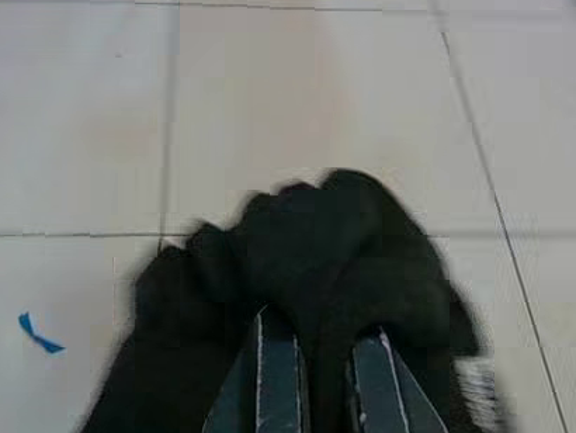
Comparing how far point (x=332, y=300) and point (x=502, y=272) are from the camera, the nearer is point (x=332, y=300).
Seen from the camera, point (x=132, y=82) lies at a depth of 108.0 centimetres.
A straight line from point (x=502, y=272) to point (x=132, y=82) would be 74.7 centimetres long.
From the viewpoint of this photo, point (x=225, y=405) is 7.4 centimetres away.
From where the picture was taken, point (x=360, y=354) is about 8.5 centimetres away.
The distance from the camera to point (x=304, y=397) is 7.7 centimetres.
